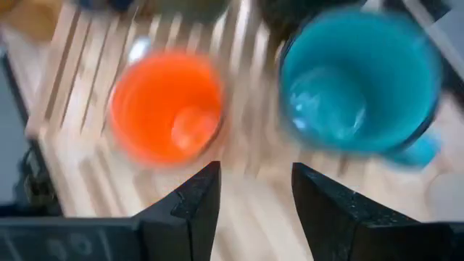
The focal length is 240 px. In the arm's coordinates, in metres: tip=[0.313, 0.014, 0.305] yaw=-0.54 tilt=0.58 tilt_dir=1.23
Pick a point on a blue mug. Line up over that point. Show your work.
Blue mug: at (361, 64)
Where the gripper would land: (261, 176)
Gap right in the image ~ 0.097 m
Gap up in the image ~ 0.103 m
Image right, in the arm's axes = (cos(yaw), sin(yaw)) = (cos(-0.54), sin(-0.54)) = (0.858, -0.514)
Image up, in the arm's axes = (-sin(yaw), cos(yaw)) = (0.514, 0.858)
Move = gap right * image right + gap up * image up = 0.097 * (0.858, -0.514) + 0.103 * (0.514, 0.858) = (0.136, 0.039) m
Goal = tip + move = (0.313, 0.014) + (0.136, 0.039) = (0.449, 0.053) m
Distance to move = sqrt(0.136**2 + 0.039**2) = 0.141 m
Lined up before moving (within 0.02 m)? 0.141 >= 0.02, so no
